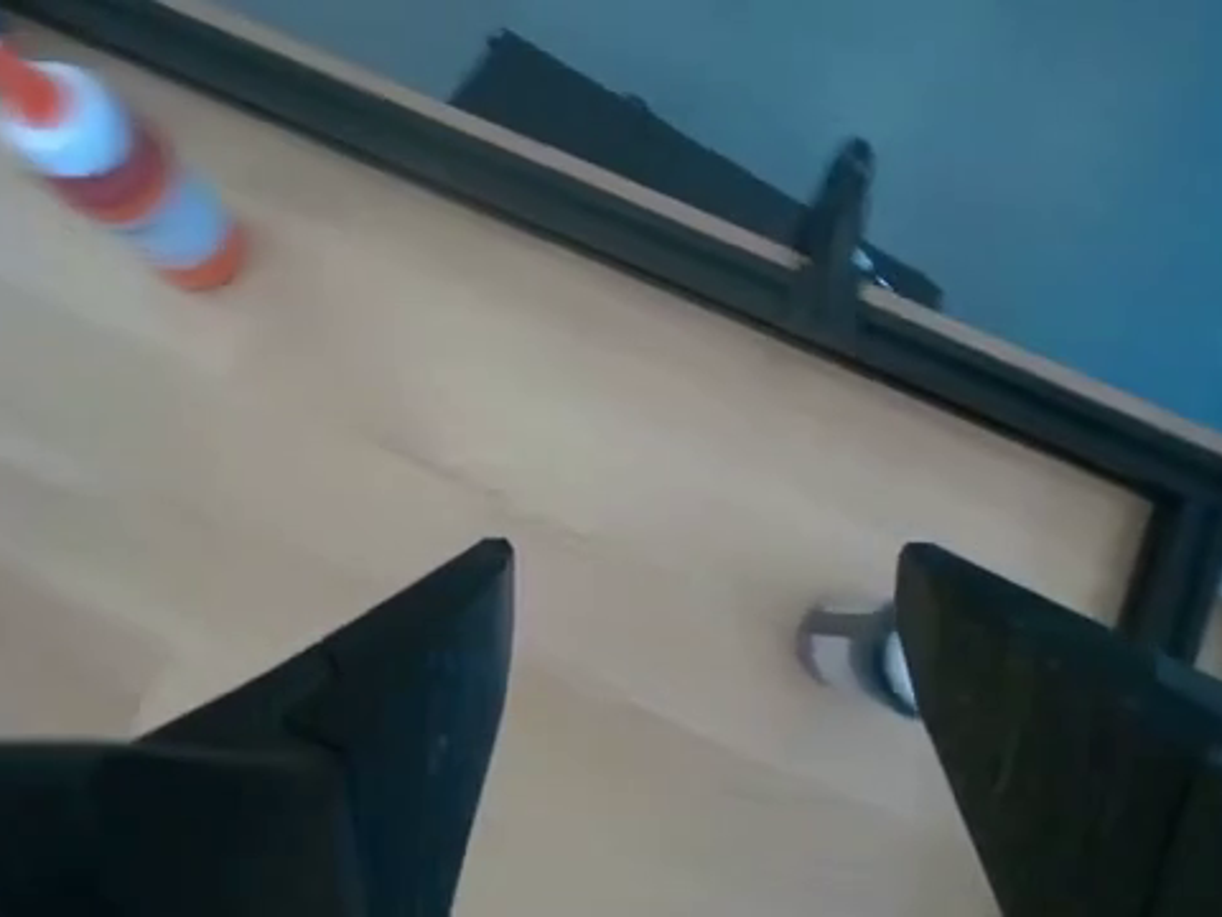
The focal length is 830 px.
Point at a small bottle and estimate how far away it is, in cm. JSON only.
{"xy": [59, 118], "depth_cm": 22.8}
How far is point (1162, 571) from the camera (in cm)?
30.7
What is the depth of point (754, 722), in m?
0.304
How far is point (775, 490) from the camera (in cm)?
32.0
